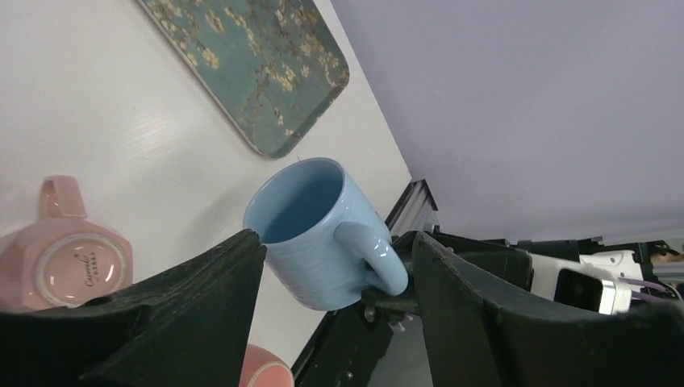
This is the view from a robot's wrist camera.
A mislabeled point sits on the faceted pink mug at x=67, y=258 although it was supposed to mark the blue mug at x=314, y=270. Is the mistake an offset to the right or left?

left

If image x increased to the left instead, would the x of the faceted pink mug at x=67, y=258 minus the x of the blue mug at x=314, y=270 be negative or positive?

positive

